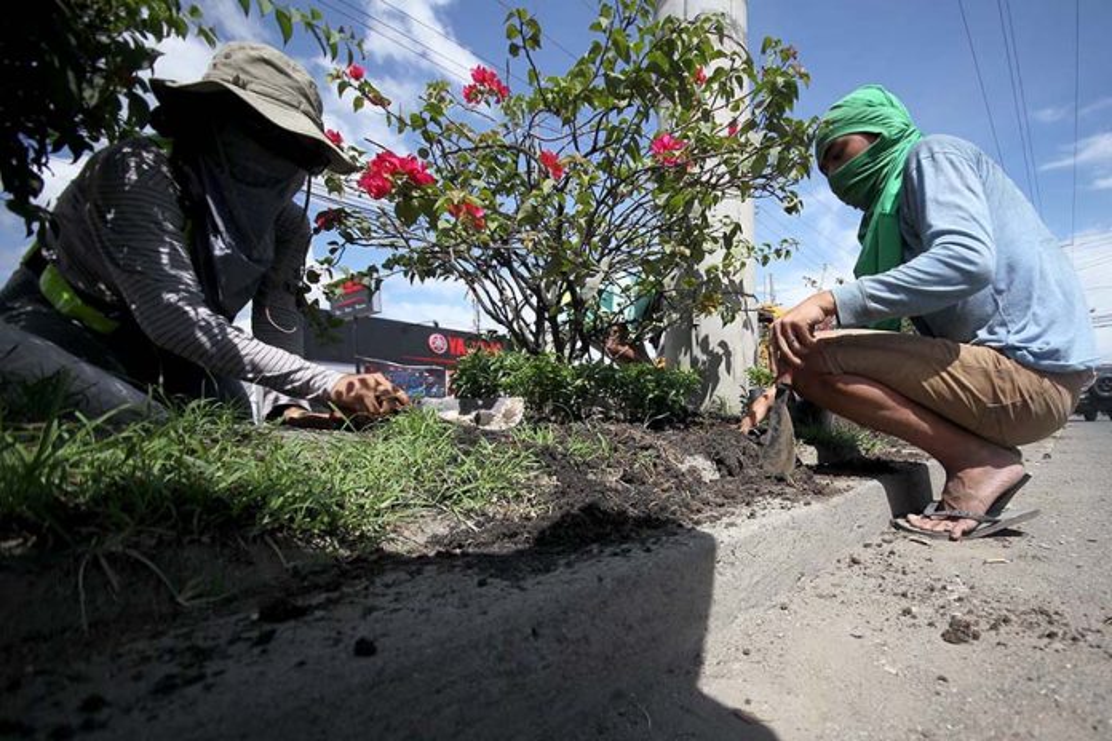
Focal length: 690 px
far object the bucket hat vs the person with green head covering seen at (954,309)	the person with green head covering
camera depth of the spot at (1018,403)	1.22 m
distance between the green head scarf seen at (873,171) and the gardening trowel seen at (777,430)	0.55 m
